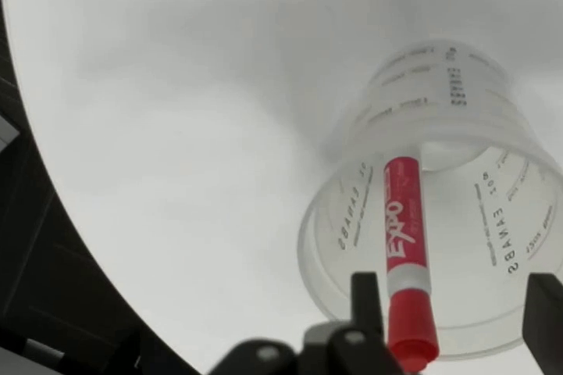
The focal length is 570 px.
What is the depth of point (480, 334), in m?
0.205
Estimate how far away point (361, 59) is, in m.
0.256
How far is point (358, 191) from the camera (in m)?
0.243
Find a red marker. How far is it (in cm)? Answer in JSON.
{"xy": [413, 342], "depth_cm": 18.3}
